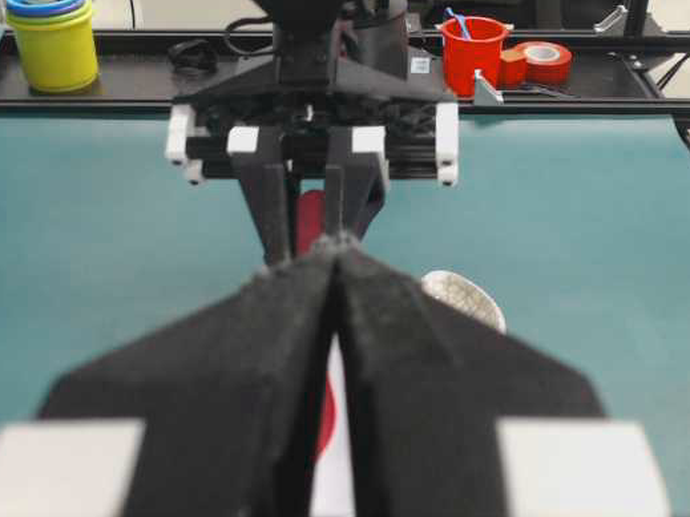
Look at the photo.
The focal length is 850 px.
Input: Who's farther from the camera here, point (580, 402) or point (648, 79)? Answer in JSON.
Output: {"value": "point (648, 79)"}
Input: Figure out whether point (149, 281) or point (43, 149) is nearer the camera. Answer in JSON.
Output: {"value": "point (149, 281)"}
Input: Looking at this photo, what's the depth of point (408, 291) in m? Answer in JSON.
Output: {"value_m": 0.091}
